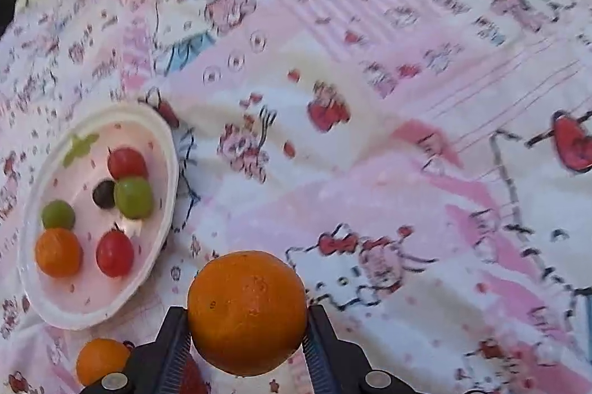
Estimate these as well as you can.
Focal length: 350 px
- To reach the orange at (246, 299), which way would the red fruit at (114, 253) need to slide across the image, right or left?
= right
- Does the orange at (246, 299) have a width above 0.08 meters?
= No
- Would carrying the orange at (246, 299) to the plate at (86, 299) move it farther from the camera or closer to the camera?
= farther
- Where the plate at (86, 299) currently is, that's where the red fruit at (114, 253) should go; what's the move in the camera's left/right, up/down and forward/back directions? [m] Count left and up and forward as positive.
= [0.034, -0.040, 0.018]
